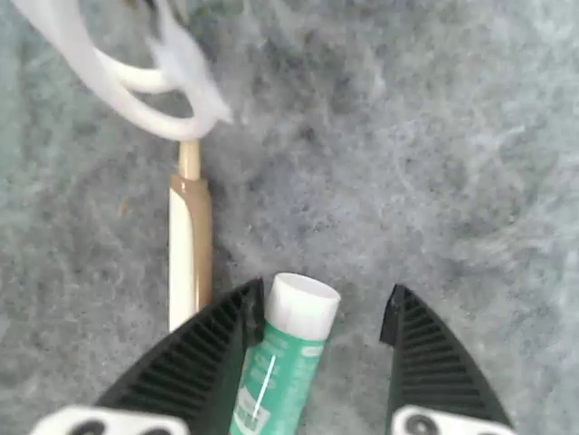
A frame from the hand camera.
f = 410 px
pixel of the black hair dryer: not in frame
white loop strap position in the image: (137, 86)
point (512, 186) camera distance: 13.1 cm
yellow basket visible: false
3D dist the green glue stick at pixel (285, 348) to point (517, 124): 9.9 cm
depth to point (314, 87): 12.2 cm
